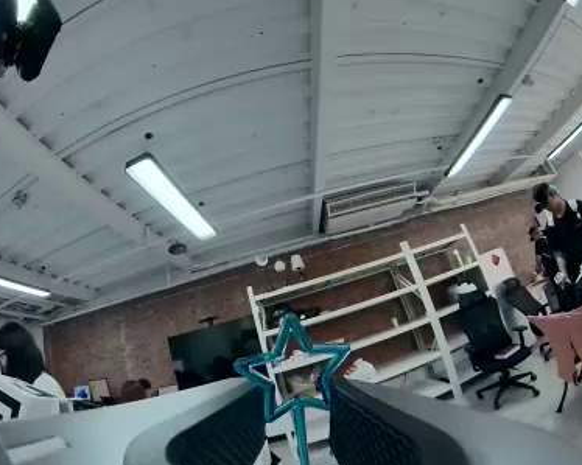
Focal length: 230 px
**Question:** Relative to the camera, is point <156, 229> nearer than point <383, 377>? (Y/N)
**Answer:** N

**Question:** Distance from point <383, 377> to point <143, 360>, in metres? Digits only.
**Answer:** 3.33

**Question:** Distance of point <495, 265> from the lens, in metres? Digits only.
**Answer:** 2.48

